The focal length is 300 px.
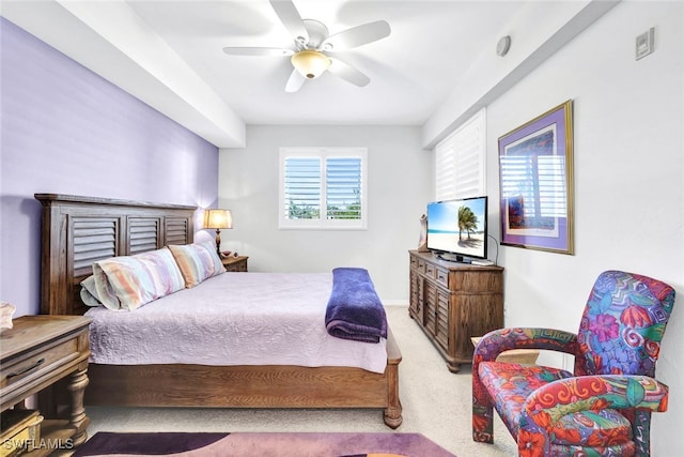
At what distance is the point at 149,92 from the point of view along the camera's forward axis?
8.48 feet

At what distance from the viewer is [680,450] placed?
4.19 ft

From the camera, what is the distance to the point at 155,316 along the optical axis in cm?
187

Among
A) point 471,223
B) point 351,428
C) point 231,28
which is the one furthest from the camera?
point 471,223

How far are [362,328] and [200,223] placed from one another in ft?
9.76

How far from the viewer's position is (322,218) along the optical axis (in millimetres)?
4480

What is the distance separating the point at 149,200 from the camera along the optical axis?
2902 mm

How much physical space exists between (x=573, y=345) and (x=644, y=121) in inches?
45.1

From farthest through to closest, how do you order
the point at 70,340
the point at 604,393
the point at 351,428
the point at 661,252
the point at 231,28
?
1. the point at 231,28
2. the point at 351,428
3. the point at 70,340
4. the point at 661,252
5. the point at 604,393

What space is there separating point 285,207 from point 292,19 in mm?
2867

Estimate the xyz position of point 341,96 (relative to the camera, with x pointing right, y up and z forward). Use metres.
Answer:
(-0.01, 1.51, 3.41)

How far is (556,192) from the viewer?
1.95 meters

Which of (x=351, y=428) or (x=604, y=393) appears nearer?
(x=604, y=393)

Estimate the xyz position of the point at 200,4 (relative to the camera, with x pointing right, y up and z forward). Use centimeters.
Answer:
(-95, 150, 200)

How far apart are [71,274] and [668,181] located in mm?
3332

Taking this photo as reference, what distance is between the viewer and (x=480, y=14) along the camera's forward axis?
2090mm

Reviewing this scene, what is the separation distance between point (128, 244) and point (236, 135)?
6.82 ft

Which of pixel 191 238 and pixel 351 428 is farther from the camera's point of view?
pixel 191 238

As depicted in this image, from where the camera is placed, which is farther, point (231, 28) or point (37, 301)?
point (231, 28)

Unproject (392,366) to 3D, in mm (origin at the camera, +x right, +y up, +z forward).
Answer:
(319, -867, 1871)

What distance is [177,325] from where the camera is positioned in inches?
72.5

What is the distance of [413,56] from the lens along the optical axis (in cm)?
260

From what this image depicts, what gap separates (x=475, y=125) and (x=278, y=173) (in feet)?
8.92
